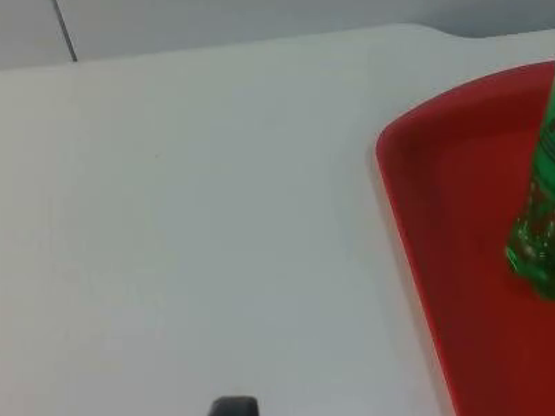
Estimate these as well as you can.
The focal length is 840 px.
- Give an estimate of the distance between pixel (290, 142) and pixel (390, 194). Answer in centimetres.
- 9.1 cm
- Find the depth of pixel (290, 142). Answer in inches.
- 23.5 in
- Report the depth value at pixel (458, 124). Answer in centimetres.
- 57.9 cm
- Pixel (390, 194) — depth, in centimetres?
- 54.5 cm
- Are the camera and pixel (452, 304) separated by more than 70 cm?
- no
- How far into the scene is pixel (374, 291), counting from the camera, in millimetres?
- 515 mm
